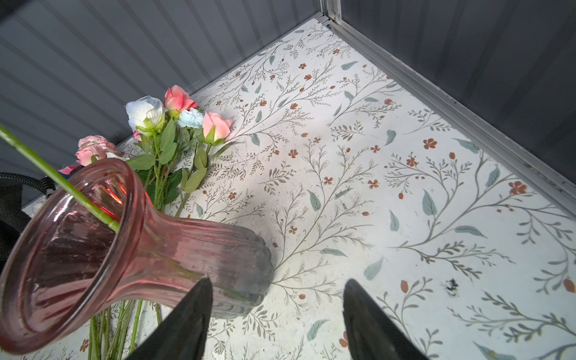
Someone says the pink vase is nearer to the camera than the pink rose near (178, 101). Are they right? Answer: yes
Sorting the pink rose near (178, 101) and the pink vase by pixel row counted from the top, smallest first, which ends up first in the list: the pink vase or the pink rose near (178, 101)? Answer: the pink rose
From the camera's view, if a tape measure were pulled out from the pink rose near (178, 101) to reach the gripper, which way would it extend, left or right? Answer: right
Which of the pink vase or the pink rose near (178, 101) could a straight wire from the camera reach using the shorter length? Answer: the pink vase
In a horizontally flipped, selfie-style version of this photo, is the pink vase on the right or left? Answer: right
